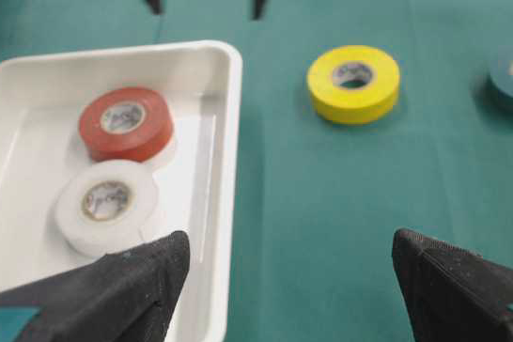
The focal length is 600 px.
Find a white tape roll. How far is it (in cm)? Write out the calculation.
Location: (106, 209)
Endpoints: (57, 224), (157, 190)
Size in pixels = sqrt((157 - 57)**2 + (224 - 190)**2) = 106 px
Physical size ~ 7.6 cm
Depth = focal length * physical size / size in pixels = 600 * 7.6 / 106 = 43.0 cm
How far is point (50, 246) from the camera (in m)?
0.446
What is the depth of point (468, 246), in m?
0.413
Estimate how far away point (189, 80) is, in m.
0.524
